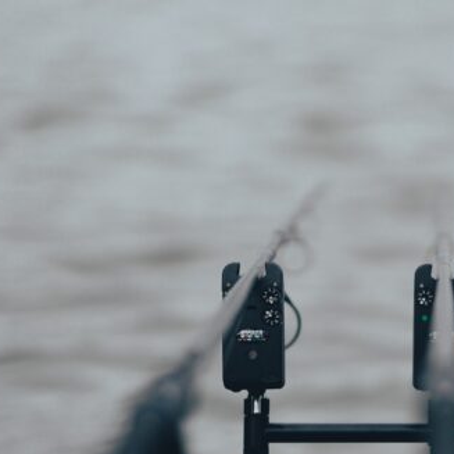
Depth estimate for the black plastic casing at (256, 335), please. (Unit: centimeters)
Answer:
The depth is 140.2 cm.
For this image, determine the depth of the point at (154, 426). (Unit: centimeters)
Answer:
About 83.5 cm.
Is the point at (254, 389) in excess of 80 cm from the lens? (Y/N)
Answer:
Y
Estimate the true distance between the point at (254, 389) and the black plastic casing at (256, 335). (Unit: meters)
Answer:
Best guess: 0.047 m.
